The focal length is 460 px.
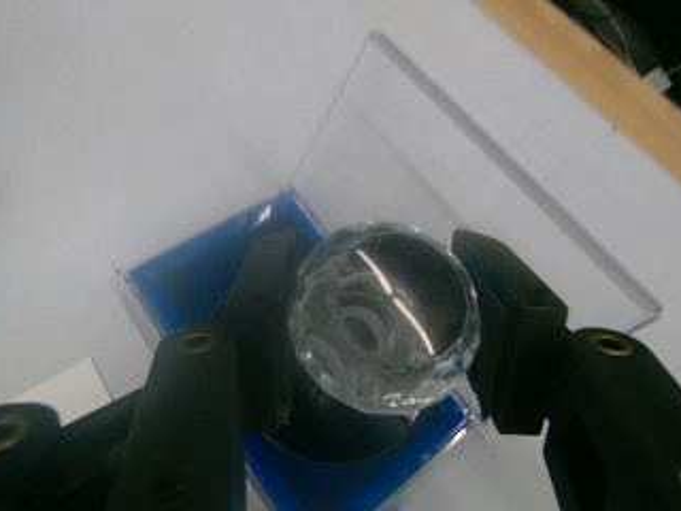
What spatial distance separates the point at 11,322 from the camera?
0.190 m

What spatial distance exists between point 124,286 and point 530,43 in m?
0.345

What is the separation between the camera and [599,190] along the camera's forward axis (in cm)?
28.3

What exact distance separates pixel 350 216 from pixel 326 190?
1.9 cm

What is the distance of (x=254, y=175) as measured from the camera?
24.4cm

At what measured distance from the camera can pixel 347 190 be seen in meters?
0.250

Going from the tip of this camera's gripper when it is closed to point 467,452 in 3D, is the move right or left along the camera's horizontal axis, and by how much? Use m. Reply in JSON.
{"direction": "right", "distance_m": 0.046}

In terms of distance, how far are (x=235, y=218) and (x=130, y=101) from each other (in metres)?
0.103

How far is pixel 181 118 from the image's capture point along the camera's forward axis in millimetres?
253

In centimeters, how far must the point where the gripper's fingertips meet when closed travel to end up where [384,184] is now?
15.3

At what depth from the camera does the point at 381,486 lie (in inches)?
6.79

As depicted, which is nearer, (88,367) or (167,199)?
(88,367)

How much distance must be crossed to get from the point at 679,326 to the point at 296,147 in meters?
0.228

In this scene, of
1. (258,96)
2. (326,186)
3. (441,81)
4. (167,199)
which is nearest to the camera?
(167,199)

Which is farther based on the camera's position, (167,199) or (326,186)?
(326,186)

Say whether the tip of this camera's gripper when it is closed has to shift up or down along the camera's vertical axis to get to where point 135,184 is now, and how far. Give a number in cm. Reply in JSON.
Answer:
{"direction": "up", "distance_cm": 4.4}

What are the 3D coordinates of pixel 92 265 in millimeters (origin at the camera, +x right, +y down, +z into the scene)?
(-112, 4, 207)

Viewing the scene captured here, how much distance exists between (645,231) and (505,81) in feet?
0.430

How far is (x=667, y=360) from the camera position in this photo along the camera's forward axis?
0.773ft

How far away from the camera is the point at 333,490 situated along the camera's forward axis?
0.169 meters

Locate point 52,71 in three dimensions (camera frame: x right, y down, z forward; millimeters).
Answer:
(-160, -102, 253)

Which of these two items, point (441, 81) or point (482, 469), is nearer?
point (482, 469)

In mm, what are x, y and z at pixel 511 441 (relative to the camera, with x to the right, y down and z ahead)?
(76, 82, 204)

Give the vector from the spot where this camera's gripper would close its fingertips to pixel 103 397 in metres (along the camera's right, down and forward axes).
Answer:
(-0.103, 0.048, 0.071)

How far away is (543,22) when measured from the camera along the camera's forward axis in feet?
1.258

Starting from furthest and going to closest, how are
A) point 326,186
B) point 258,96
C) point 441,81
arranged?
1. point 441,81
2. point 258,96
3. point 326,186

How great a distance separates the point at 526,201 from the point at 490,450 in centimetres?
14.2
